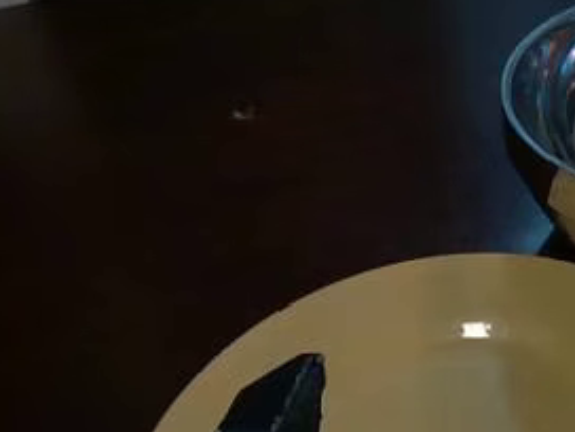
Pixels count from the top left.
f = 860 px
Checking: how far is pixel x=286, y=212 from pixel x=280, y=238, in mm? Digits only.
Answer:
20
What's nearer the camera in this picture, pixel x=286, y=212 or pixel x=269, y=342?
Answer:
pixel x=269, y=342
Pixel x=280, y=238 — depth, in mm? Digits only.
Answer:
395
Tell me: pixel x=119, y=405 or pixel x=117, y=128, which is nearer the camera?
Answer:
pixel x=119, y=405
